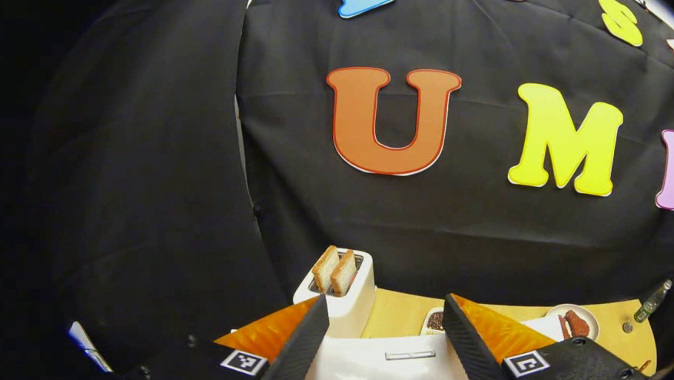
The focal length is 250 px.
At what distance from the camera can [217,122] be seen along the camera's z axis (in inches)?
22.15

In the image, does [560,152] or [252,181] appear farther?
[252,181]

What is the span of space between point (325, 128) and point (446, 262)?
0.52 m

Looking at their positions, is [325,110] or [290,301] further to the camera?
[290,301]

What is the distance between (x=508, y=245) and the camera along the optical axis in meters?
0.51

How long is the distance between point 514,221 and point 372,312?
1.452ft

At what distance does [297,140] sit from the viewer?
63.5 centimetres

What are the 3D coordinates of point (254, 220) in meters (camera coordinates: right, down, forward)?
(-0.247, 0.097, 0.697)

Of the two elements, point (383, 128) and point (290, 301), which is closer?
point (383, 128)

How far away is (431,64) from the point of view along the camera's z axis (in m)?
0.47

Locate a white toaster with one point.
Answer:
(346,302)

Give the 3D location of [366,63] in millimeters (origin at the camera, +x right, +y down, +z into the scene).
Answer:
(54, -346, 518)

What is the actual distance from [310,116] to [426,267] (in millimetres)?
555

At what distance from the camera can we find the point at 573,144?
377 millimetres

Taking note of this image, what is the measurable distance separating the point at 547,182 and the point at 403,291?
0.55 meters

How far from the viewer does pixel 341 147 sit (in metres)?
0.61

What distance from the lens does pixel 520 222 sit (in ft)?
1.59

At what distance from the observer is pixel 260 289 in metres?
0.73
